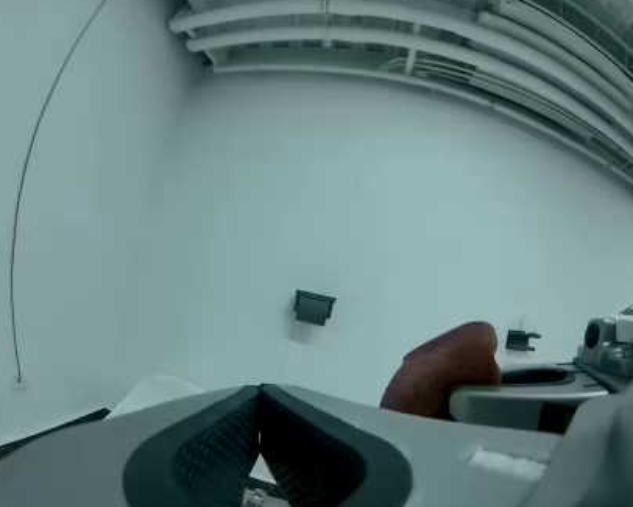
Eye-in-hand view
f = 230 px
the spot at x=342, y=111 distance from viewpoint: 1354 millimeters.
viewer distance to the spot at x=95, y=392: 851 millimeters.
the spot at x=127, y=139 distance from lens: 950 millimeters.
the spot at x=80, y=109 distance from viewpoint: 629 millimeters.
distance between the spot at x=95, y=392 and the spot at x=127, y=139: 1493 millimeters.
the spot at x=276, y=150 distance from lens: 1296 millimeters.
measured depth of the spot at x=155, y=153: 1193 millimeters.
